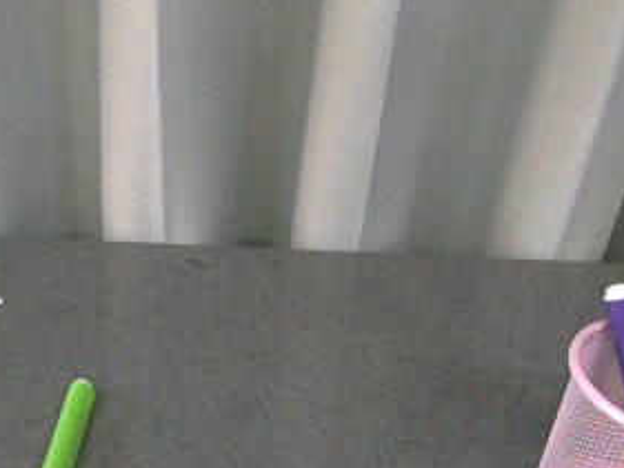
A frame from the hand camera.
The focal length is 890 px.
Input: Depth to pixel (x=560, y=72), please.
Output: 641 millimetres
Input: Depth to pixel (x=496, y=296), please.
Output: 651 millimetres
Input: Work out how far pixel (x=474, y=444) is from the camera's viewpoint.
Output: 508 millimetres
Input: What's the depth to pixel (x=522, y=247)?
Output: 714 millimetres
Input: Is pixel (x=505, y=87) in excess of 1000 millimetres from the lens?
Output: no
